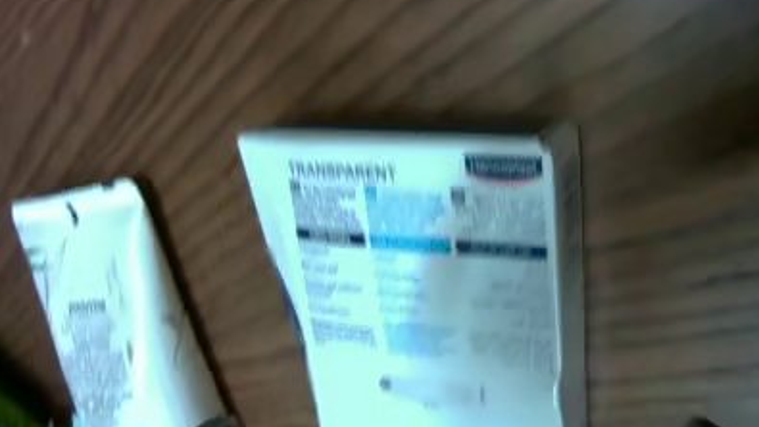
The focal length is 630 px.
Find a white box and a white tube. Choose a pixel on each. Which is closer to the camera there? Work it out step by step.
White box: pixel (419, 224), depth: about 13.7 cm
White tube: pixel (139, 377), depth: about 22.8 cm
Compare the depths: 13.7 < 22.8
Closer to the camera: white box
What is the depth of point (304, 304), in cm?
16.1
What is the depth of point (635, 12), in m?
0.122
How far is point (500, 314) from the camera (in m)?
0.138
